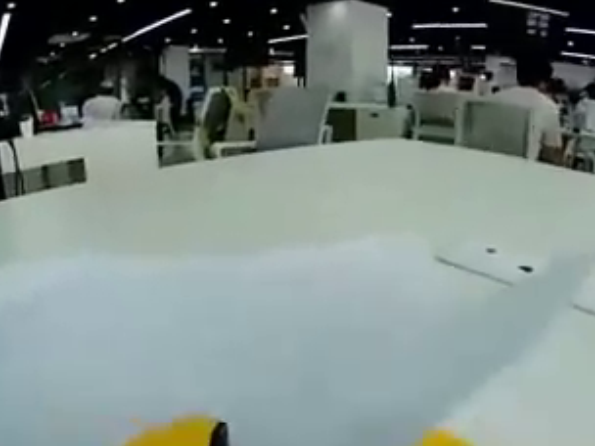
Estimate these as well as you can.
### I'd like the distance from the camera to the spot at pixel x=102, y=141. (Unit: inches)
About 70.1 inches.

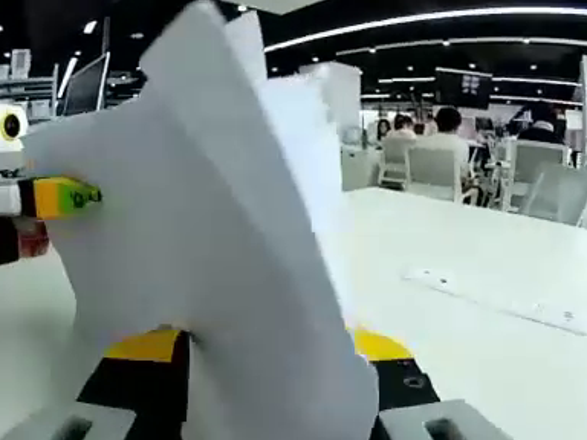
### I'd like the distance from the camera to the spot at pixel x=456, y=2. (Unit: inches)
About 122.6 inches.

